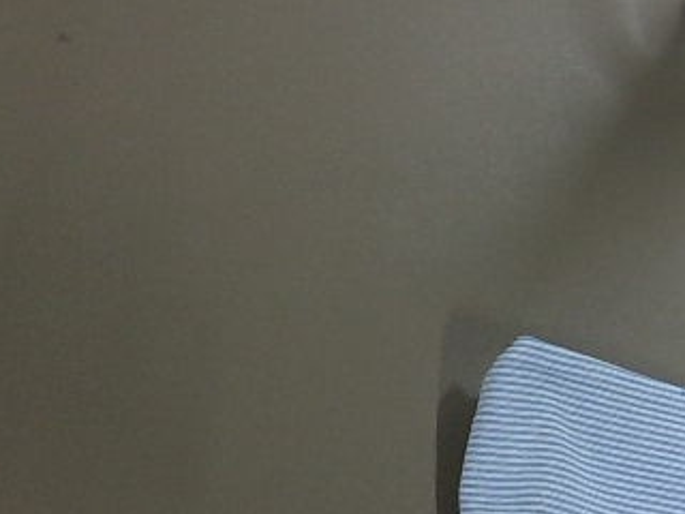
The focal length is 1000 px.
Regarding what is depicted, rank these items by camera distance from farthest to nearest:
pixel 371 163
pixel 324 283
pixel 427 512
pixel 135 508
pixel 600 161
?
1. pixel 600 161
2. pixel 371 163
3. pixel 324 283
4. pixel 427 512
5. pixel 135 508

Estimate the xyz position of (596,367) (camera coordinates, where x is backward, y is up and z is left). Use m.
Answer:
(-0.334, -0.038, -0.087)

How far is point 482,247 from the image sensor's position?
353mm

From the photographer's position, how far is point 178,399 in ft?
0.982

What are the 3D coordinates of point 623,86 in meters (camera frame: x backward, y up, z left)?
(-0.404, 0.070, -0.115)

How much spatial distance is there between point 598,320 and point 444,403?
7.1cm

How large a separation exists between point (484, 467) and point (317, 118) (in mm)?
134

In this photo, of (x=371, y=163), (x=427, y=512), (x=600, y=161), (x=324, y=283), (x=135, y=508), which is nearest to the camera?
(x=135, y=508)

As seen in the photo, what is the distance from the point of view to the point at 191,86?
34.6 centimetres

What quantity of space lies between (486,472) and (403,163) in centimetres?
11.4

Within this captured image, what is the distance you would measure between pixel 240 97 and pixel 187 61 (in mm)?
21

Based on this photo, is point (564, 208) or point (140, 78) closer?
point (140, 78)

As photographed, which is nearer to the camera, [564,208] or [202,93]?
[202,93]

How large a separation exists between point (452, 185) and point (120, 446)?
0.487 feet

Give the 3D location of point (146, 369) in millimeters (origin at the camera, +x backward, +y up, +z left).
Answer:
(-300, -33, 58)

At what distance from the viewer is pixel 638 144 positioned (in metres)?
0.394

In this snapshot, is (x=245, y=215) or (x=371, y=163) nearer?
(x=245, y=215)

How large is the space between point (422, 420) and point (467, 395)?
0.019 meters

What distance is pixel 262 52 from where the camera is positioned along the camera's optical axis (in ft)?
1.183

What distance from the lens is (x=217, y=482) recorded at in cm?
29.2

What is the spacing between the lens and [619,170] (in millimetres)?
385

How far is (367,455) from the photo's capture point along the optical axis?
30.8 cm

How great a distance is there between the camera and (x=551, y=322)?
34.8cm
